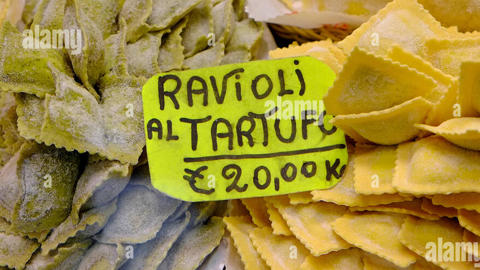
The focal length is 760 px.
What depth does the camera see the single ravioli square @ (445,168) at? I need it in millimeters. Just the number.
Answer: 398
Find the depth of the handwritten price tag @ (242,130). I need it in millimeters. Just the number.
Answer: 462
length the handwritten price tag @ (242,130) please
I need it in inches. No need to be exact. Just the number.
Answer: 5
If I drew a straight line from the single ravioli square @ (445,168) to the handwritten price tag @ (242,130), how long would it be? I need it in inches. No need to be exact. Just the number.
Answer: 5
